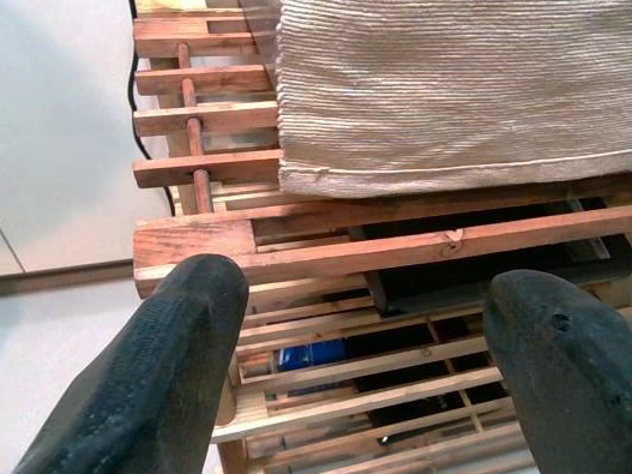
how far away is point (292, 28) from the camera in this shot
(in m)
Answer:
0.171 m
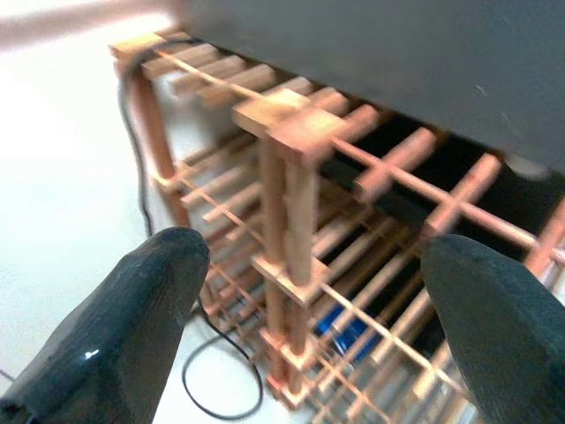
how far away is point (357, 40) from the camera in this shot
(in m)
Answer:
0.260 m
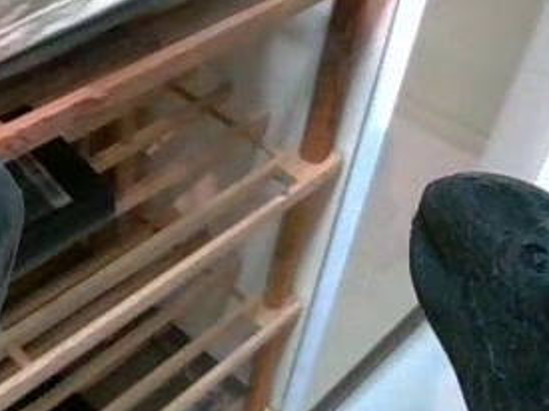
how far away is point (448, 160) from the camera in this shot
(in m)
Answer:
0.818 m
